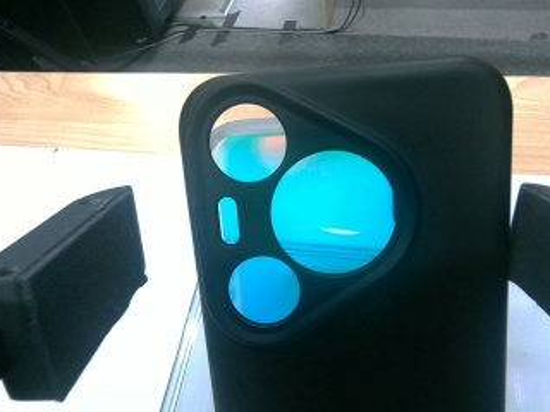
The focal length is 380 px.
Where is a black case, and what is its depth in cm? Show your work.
Position in the image: (392, 109)
Edges: (193, 235), (507, 235)
Apparent size = 507 - 193 = 314 px
Real size ≈ 7.1 cm
Depth = focal length × real size / apparent size = 380 × 7.1 / 314 = 8.6 cm
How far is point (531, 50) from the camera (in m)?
1.304
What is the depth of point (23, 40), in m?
1.163
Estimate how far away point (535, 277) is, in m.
0.080
